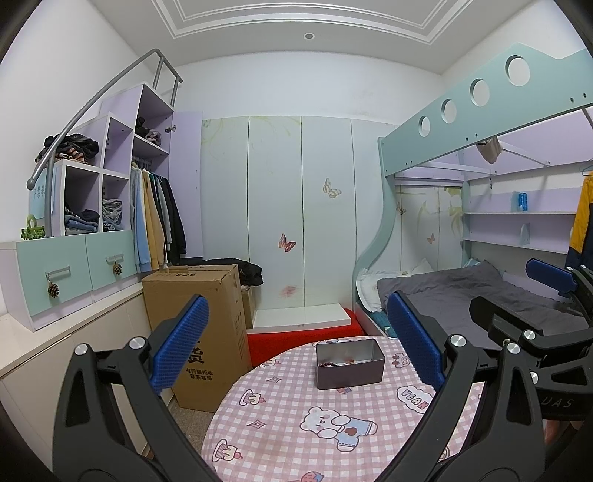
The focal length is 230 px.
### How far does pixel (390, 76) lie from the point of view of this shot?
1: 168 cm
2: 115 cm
1

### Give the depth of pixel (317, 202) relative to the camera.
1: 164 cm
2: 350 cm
1

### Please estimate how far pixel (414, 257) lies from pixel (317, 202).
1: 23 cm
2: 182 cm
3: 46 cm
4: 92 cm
4

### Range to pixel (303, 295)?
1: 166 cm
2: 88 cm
1

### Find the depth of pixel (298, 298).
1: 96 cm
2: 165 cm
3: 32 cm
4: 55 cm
2

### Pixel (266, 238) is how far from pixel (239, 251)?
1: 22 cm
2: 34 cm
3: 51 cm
1

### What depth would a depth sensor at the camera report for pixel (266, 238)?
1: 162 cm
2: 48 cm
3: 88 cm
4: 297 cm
1

